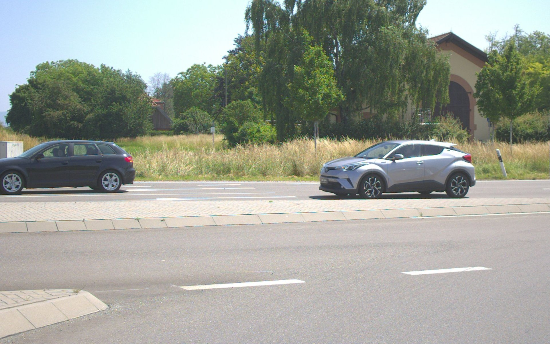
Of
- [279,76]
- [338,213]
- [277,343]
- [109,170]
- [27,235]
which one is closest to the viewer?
[277,343]

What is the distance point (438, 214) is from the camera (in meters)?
21.0

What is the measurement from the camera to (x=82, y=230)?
662 inches

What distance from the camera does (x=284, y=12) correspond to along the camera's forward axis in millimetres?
65660

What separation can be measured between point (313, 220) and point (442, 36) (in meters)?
57.1

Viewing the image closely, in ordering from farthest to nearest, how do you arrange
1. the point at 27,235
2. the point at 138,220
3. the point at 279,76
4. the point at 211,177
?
1. the point at 279,76
2. the point at 211,177
3. the point at 138,220
4. the point at 27,235

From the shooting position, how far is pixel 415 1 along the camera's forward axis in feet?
214

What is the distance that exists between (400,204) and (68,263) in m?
10.5

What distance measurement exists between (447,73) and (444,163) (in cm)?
3967

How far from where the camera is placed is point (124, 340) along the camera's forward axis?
7710 millimetres

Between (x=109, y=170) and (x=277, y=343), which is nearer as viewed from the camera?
(x=277, y=343)

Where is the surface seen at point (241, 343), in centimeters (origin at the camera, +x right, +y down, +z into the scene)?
(-25, 137, 771)

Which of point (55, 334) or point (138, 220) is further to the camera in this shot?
point (138, 220)

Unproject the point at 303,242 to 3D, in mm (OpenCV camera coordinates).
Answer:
(481, 1166, 15627)

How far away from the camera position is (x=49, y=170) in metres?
25.6

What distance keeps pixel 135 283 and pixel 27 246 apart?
4.01 metres

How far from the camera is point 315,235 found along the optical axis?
54.8 ft

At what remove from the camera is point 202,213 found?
18818mm

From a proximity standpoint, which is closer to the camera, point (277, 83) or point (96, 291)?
point (96, 291)

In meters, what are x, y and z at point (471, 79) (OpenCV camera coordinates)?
(14.56, -6.46, 72.18)

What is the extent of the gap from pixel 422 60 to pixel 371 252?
164 ft

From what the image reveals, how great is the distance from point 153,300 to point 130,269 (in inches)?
89.3

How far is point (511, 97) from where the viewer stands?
5386 centimetres
